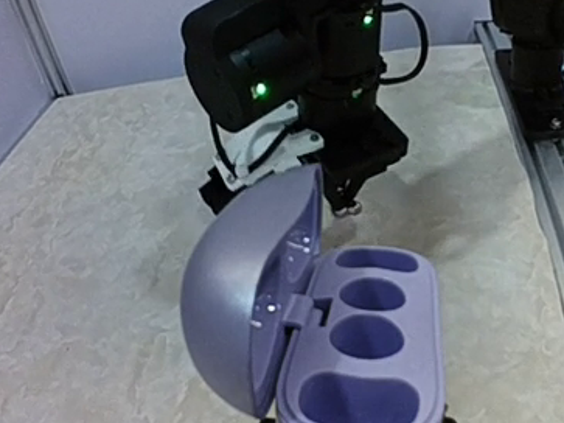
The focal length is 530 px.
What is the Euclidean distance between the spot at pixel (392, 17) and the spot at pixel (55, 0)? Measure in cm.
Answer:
57.0cm.
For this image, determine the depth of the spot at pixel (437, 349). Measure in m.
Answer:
0.088m.
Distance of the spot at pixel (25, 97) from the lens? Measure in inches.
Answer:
32.8in.
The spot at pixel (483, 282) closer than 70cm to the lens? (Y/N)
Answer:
Y.
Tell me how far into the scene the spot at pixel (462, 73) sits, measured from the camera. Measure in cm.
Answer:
62.0cm.
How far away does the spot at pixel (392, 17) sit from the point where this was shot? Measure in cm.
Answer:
74.0cm.
